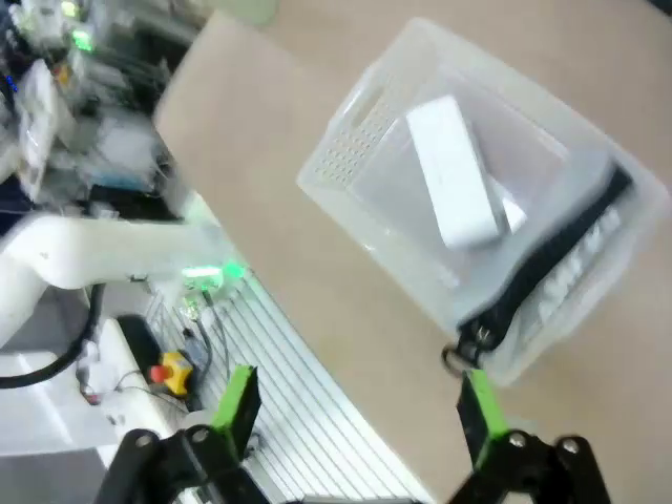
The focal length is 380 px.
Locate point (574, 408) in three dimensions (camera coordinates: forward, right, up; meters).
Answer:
(0.294, 0.232, -0.137)

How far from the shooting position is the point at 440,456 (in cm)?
39.3

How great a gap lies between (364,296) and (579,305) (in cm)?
27.7

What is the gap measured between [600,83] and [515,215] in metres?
0.159

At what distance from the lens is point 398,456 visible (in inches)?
17.01

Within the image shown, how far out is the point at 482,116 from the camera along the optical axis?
34.7 cm

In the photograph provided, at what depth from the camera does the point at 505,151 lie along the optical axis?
1.095 ft

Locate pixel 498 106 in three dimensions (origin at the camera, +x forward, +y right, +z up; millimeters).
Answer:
(334, 167, 156)

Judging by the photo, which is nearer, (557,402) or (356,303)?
(557,402)

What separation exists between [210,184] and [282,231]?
9.05 inches

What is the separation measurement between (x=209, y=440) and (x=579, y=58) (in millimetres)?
407

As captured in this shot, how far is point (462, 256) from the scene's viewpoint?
36.1 centimetres

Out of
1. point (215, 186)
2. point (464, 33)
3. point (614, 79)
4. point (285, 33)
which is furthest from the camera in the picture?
point (215, 186)

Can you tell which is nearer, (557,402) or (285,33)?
(557,402)

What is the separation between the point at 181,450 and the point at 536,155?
1.167 feet

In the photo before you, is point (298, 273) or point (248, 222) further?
point (248, 222)

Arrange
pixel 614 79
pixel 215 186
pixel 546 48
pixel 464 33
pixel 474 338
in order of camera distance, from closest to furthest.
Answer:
pixel 474 338, pixel 614 79, pixel 546 48, pixel 464 33, pixel 215 186

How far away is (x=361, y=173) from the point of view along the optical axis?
44.0cm

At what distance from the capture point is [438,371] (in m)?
0.398

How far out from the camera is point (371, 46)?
1.417 ft

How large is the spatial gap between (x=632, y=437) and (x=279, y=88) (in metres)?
0.638

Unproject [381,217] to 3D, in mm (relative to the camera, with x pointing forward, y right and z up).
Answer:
(426, 58, 52)

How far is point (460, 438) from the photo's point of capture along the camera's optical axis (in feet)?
1.239
